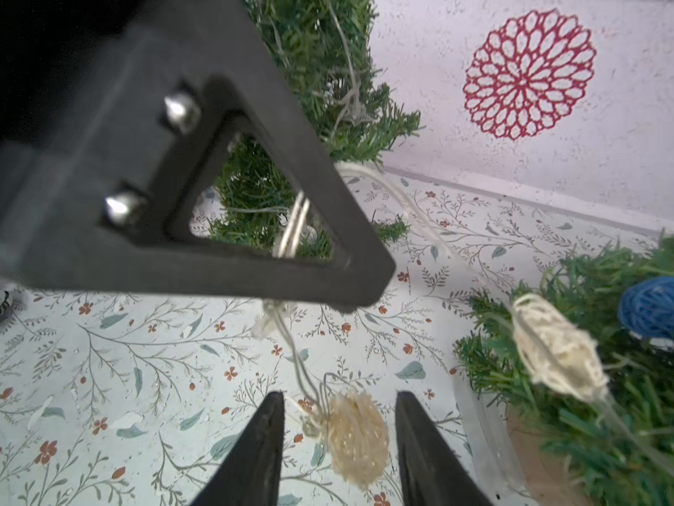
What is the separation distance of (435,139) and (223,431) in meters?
0.552

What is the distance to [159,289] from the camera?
0.202 feet

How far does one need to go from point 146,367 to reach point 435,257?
1.324 feet

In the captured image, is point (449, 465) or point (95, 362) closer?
point (449, 465)

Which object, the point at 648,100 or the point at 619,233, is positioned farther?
the point at 619,233

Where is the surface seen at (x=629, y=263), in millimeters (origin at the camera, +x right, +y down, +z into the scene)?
(162, 5, 154)

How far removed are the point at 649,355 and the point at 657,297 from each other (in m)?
0.036

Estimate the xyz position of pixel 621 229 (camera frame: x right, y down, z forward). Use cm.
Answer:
(46.2, -3.5, 45.1)

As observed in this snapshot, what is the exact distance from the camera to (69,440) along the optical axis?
0.292 m

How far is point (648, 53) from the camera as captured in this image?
357 mm

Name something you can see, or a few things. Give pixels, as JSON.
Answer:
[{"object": "cream bulb", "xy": [358, 439]}]

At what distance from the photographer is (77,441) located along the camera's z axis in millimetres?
292

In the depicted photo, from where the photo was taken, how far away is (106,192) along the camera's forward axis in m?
0.056

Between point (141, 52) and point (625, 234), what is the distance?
63.4 centimetres

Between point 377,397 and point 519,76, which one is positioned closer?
point 377,397

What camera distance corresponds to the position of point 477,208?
49.5 centimetres

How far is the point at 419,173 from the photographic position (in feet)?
1.974

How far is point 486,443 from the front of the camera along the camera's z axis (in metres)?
0.277
